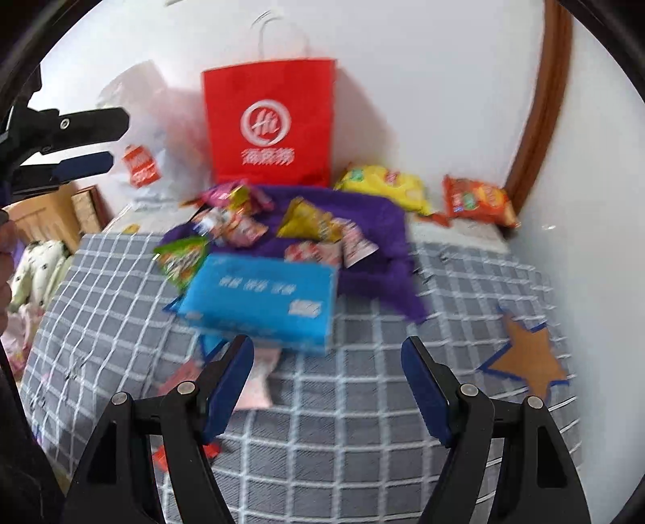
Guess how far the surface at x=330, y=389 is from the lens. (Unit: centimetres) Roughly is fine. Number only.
23
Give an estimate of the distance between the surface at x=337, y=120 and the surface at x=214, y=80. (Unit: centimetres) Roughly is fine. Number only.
26
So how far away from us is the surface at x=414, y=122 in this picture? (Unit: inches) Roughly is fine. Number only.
17
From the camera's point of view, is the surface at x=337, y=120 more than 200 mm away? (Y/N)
Y
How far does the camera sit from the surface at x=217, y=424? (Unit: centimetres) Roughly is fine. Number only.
6
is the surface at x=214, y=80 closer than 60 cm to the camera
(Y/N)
Y
